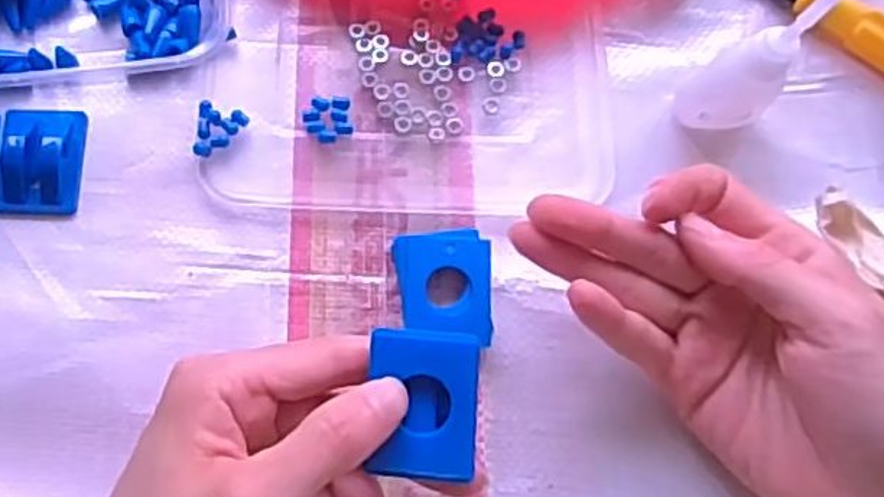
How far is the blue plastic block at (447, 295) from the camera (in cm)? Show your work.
Opposite edges: (476, 231), (477, 344)
True size ~ 4.3 cm
Apparent size = sqrt((477 - 476)**2 + (344 - 231)**2) = 113 px
Focal length ~ 880 px
Distance from the camera = focal length * true size / apparent size = 880 * 4.3 / 113 = 33.5 cm
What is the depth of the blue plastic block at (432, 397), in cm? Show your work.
Opposite edges: (421, 329), (421, 482)
True size ~ 4.7 cm
Apparent size = 482 - 329 = 153 px
Distance from the camera = focal length * true size / apparent size = 880 * 4.7 / 153 = 27.0 cm
